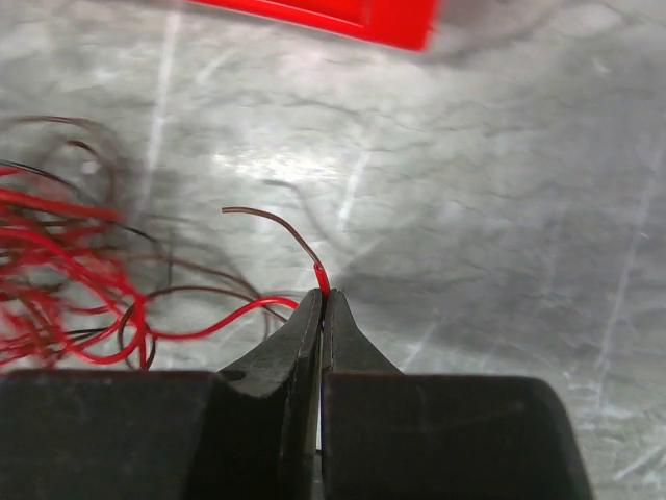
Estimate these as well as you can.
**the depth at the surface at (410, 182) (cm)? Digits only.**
13.7

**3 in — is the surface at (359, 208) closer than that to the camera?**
no

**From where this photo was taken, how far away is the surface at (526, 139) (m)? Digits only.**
0.123

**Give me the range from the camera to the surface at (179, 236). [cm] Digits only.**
16.8

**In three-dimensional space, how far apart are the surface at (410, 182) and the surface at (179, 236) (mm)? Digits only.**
97

